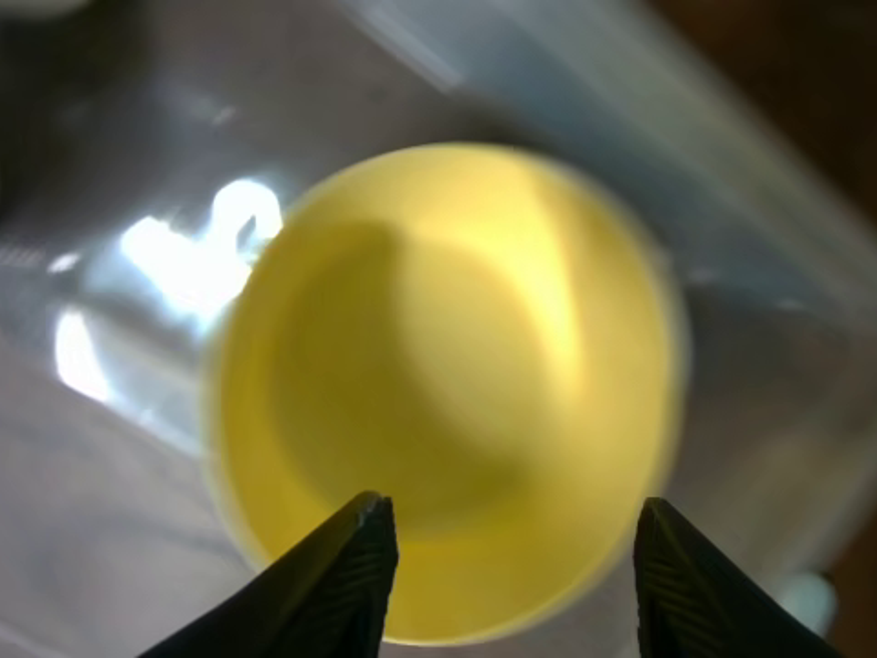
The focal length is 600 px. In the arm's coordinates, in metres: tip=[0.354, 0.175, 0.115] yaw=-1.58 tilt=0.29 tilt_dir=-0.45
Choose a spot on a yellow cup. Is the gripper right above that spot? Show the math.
Yellow cup: at (446, 357)
Where the gripper would land: (471, 393)
Offset right in the image ≈ -0.007 m
Offset up in the image ≈ 0.012 m
Image right, in the arm's axes = (cos(yaw), sin(yaw)) = (cos(-1.58), sin(-1.58)) = (-0.009, -1.000)
Image up, in the arm's axes = (-sin(yaw), cos(yaw)) = (1.000, -0.009)
Move = offset right * image right + offset up * image up = -0.007 * (-0.009, -1.000) + 0.012 * (1.000, -0.009) = (0.012, 0.007) m
Goal = tip + move = (0.354, 0.175) + (0.012, 0.007) = (0.366, 0.182) m
Distance to move = sqrt(0.012^2 + 0.007^2) = 0.014 m
Lined up (within 0.02 m)? 0.014 < 0.02, so yes
